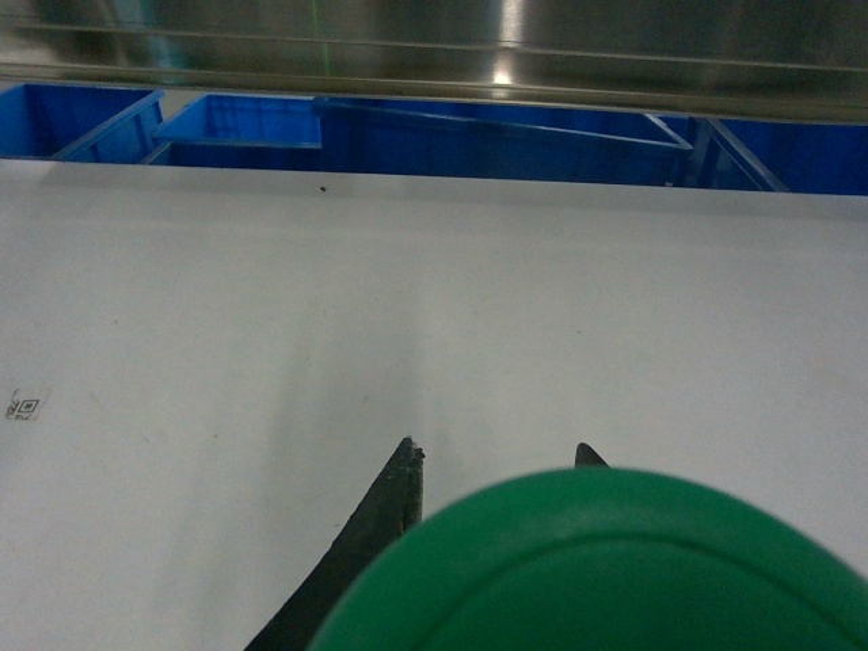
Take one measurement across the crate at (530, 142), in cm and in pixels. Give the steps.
Real size ≈ 47.9 cm
Edge pixels: (322, 134), (690, 149)
Size in the image = √((690 - 322)² + (149 - 134)²) = 368 px
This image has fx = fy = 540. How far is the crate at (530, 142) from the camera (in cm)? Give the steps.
Depth = focal length · real size / size in the image = 540 · 47.9 / 368 = 70.3 cm
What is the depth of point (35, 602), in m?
0.22
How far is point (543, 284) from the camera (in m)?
0.36
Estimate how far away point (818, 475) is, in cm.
27.4
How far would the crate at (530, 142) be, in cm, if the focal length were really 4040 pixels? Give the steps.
Depth = focal length · real size / size in the image = 4040 · 47.9 / 368 = 525.9 cm
